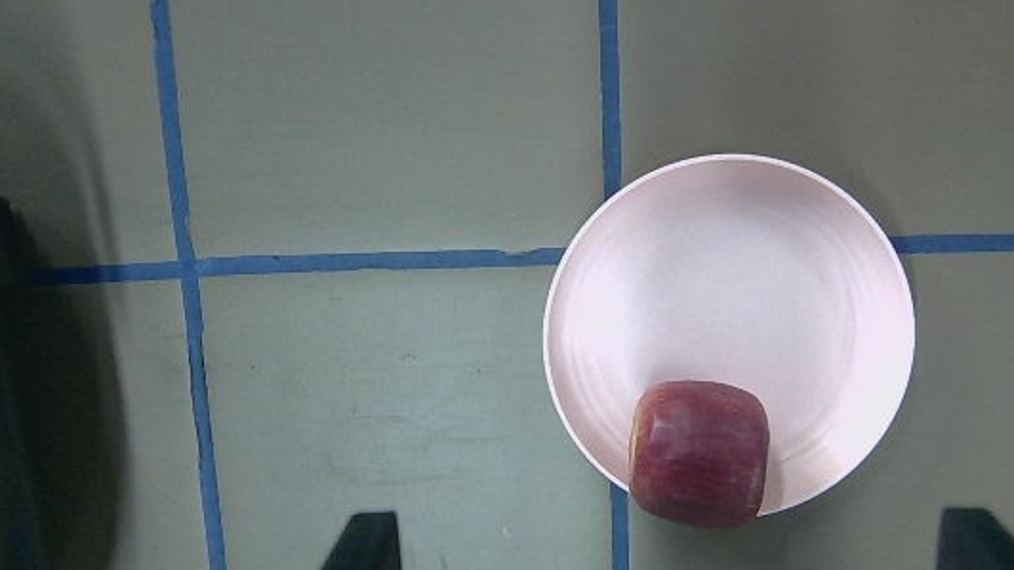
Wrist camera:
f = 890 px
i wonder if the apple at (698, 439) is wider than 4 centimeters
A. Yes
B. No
A
